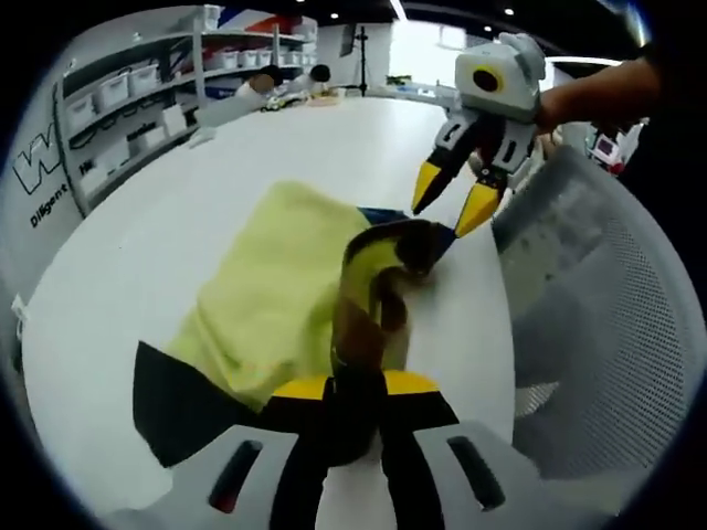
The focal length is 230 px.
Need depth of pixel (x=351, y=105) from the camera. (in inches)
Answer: Roughly 43.1 in.
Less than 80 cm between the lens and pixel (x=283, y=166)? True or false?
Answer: True
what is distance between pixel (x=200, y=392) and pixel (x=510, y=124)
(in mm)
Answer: That's roughly 337 mm.
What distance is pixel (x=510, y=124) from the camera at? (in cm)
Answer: Looks like 14.8 cm.
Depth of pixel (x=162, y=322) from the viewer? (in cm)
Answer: Roughly 17.5 cm from the viewpoint.
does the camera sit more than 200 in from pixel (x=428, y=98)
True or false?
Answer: False
